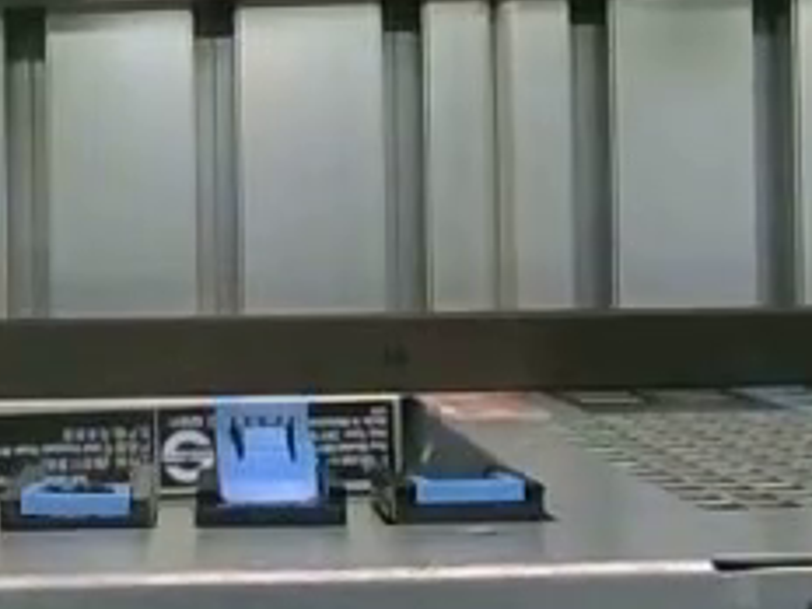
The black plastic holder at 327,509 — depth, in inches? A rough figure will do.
6
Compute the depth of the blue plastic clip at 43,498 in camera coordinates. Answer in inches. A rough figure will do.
6
